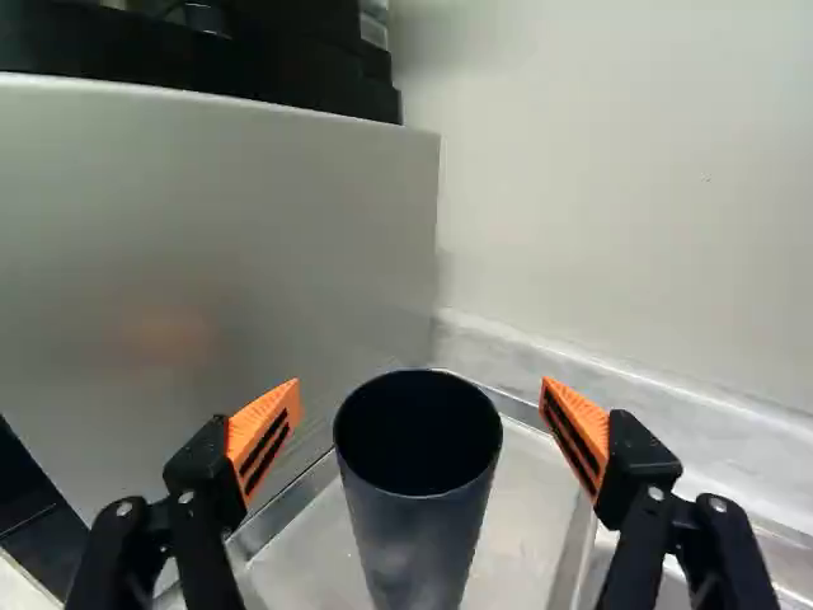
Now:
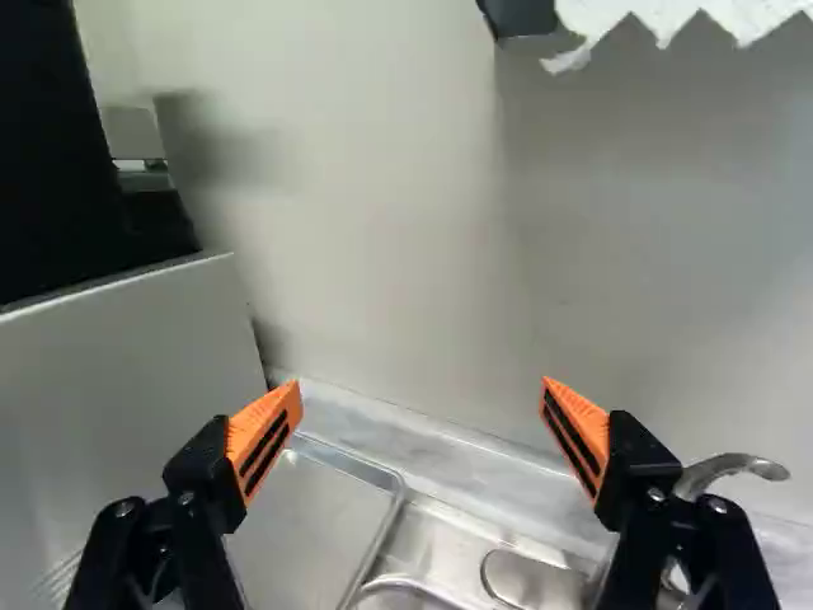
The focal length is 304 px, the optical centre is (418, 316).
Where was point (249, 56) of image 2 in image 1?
out of view
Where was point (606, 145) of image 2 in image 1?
out of view
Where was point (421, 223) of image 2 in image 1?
[706, 82]
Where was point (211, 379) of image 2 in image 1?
[399, 277]
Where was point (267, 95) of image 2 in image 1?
out of view
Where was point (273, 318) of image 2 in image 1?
[437, 238]
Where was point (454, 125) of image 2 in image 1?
out of view
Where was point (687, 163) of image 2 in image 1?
out of view
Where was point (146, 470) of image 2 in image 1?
[336, 362]
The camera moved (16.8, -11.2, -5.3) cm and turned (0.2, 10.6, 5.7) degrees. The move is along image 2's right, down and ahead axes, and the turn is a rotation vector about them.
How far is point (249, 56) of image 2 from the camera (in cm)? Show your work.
Same point in image 1: out of view, so can't triangulate
Estimated depth ~ 33.7 cm
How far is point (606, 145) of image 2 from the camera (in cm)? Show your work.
Same point in image 1: out of view, so can't triangulate
Estimated depth ~ 24.9 cm
